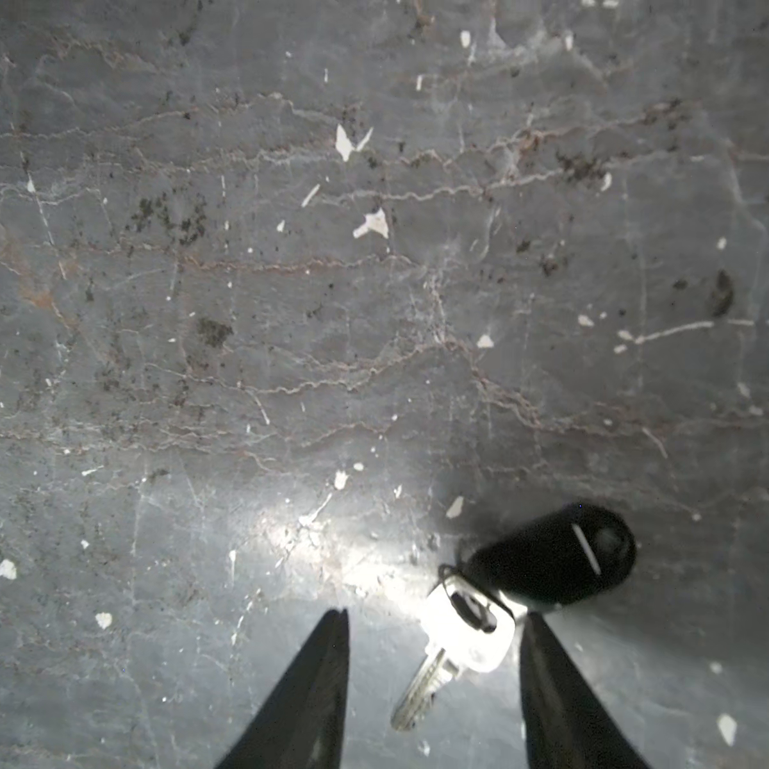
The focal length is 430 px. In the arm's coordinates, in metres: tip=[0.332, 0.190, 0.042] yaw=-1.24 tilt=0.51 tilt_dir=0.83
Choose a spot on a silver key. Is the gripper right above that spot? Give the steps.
Silver key: pixel (461, 644)
Where the gripper would land: (457, 567)
Error right in the image ≈ 0.001 m
Error up in the image ≈ -0.022 m
Image right, in the arm's axes = (cos(yaw), sin(yaw)) = (cos(-1.24), sin(-1.24)) = (0.325, -0.946)
Image up, in the arm's axes = (-sin(yaw), cos(yaw)) = (0.946, 0.325)
Move = error right × image right + error up × image up = 0.001 × (0.325, -0.946) + (-0.022) × (0.946, 0.325) = (-0.020, -0.008) m
Target = tip + move = (0.332, 0.190) + (-0.020, -0.008) = (0.312, 0.182) m
Distance to move = √((-0.020)² + (-0.008)²) = 0.022 m
Lined up (within 0.02 m)? 0.022 ≥ 0.02, so no
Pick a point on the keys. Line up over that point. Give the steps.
Keys: pixel (551, 561)
Where the gripper would land: (457, 567)
Error right in the image ≈ 0.026 m
Error up in the image ≈ 0.004 m
Image right, in the arm's axes = (cos(yaw), sin(yaw)) = (cos(-1.24), sin(-1.24)) = (0.325, -0.946)
Image up, in the arm's axes = (-sin(yaw), cos(yaw)) = (0.946, 0.325)
Move = error right × image right + error up × image up = 0.026 × (0.325, -0.946) + 0.004 × (0.946, 0.325) = (0.012, -0.023) m
Target = tip + move = (0.332, 0.190) + (0.012, -0.023) = (0.344, 0.167) m
Distance to move = √(0.012² + (-0.023)²) = 0.026 m
Lined up to begin with (within 0.02 m)? 0.026 ≥ 0.02, so no
